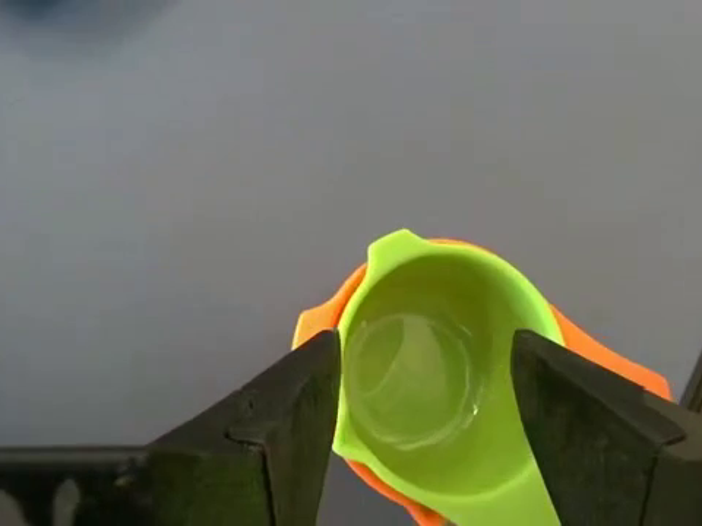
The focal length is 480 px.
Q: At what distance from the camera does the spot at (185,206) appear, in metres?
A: I'd estimate 0.192m.
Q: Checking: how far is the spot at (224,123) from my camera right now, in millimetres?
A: 204mm from the camera.
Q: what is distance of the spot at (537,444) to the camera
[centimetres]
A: Its depth is about 8.8cm.
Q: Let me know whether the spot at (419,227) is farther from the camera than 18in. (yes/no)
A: no
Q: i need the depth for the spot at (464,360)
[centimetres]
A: The camera is 17.2cm from the spot at (464,360).
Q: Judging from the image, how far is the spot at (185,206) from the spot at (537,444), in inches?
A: Looks like 6.1in.
